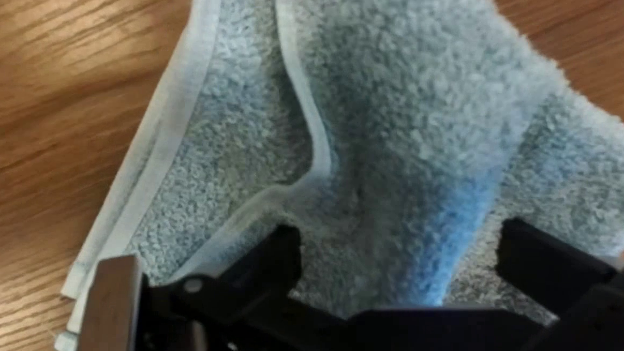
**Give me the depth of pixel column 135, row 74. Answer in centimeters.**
Depth: 13.7 centimeters.

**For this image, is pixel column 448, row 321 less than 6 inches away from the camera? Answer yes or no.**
yes

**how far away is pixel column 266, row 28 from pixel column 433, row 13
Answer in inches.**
2.1 inches

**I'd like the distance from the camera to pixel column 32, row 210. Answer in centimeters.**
Roughly 15.0 centimeters.

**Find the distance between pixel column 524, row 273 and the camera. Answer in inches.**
Roughly 5.3 inches from the viewpoint.

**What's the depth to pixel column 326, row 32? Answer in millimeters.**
About 127 millimeters.

